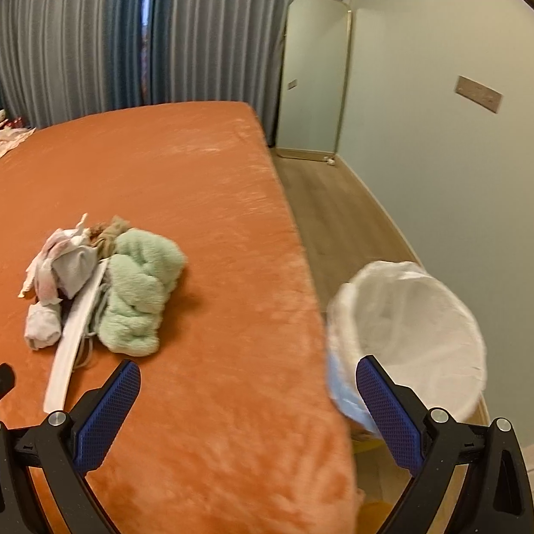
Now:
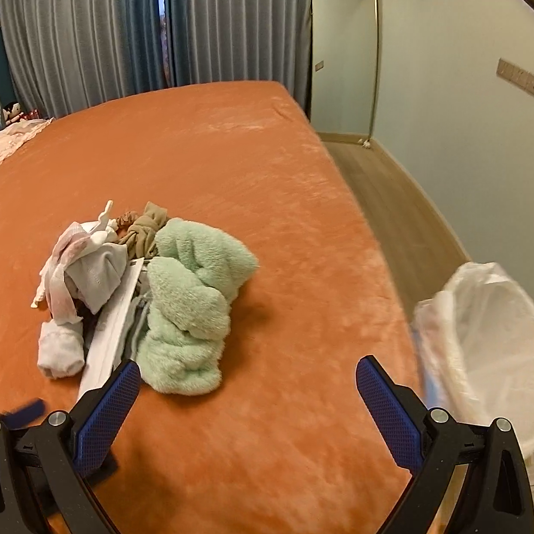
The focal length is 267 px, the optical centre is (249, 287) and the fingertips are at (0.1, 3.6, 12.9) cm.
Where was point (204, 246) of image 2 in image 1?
[147, 247]
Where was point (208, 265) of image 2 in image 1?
[150, 260]
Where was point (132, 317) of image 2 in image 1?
[97, 299]
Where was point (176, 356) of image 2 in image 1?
[125, 323]
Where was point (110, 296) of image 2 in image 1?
[82, 285]
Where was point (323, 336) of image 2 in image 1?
[239, 318]
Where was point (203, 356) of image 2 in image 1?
[144, 324]
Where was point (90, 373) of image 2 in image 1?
[65, 343]
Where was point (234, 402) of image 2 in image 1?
[167, 363]
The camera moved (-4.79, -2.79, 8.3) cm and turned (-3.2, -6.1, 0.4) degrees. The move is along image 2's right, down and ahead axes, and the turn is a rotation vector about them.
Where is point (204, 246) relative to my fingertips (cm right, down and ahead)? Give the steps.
In image 1: (147, 247)
Lens distortion: too large to triangulate
Depth by eye ≈ 20.0 cm
Right of the camera ≈ -3.5 cm
Down from the camera ≈ -3.2 cm
From the fingertips = (right, down, depth) - fingertips = (-3.5, -3.2, 20.0) - (0.1, 3.6, 12.9) = (-3.6, -6.8, 7.1) cm
Would closing now pinch that exact spot? no
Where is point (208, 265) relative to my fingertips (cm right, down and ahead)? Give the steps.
In image 1: (150, 260)
Lens distortion: too large to triangulate
Depth by eye ≈ 20.1 cm
Right of the camera = (x - centre x) * depth / focal length = (208 - 249) * 20.1 / 267 = -3.1 cm
Down from the camera = (y - centre y) * depth / focal length = (265 - 287) * 20.1 / 267 = -1.7 cm
From the fingertips = (right, down, depth) - fingertips = (-3.1, -1.7, 20.1) - (0.1, 3.6, 12.9) = (-3.2, -5.3, 7.2) cm
Would closing now pinch that exact spot? no
